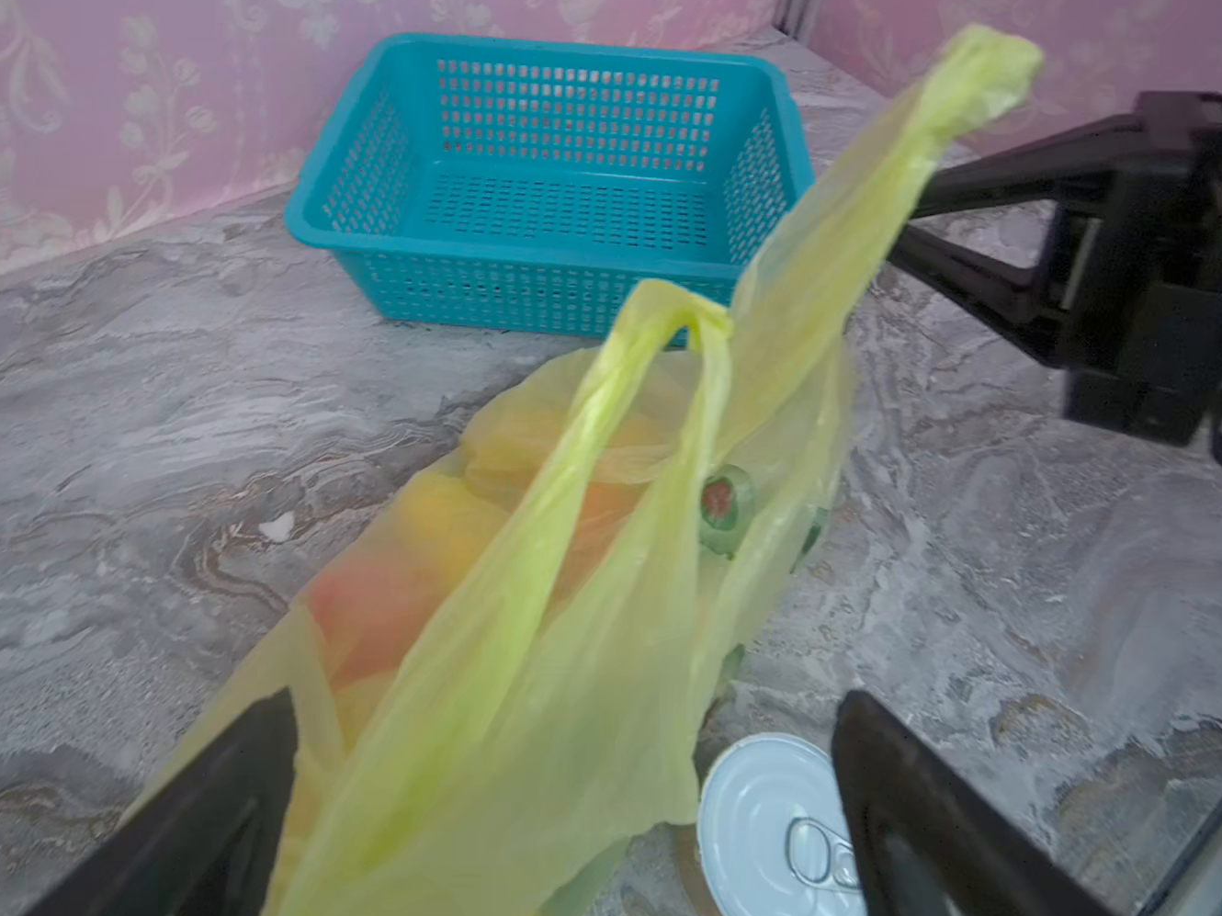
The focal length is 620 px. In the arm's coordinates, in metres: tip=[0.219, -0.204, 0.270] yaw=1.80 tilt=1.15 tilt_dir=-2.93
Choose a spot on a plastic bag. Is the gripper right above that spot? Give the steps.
Plastic bag: pixel (505, 645)
Going straight down, the gripper lands at: (537, 853)
Gap right in the image ≈ -0.011 m
Gap up in the image ≈ 0.026 m
Image right, in the arm's axes = (cos(yaw), sin(yaw)) = (cos(1.80), sin(1.80)) = (-0.227, 0.974)
Image up, in the arm's axes = (-sin(yaw), cos(yaw)) = (-0.974, -0.227)
Move = gap right × image right + gap up × image up = -0.011 × (-0.227, 0.974) + 0.026 × (-0.974, -0.227) = (-0.023, -0.017) m
New position = tip + move = (0.219, -0.204) + (-0.023, -0.017) = (0.196, -0.221) m
Distance to move = √((-0.023)² + (-0.017)²) = 0.029 m
Lined up (within 0.02 m)? 0.029 ≥ 0.02, so no
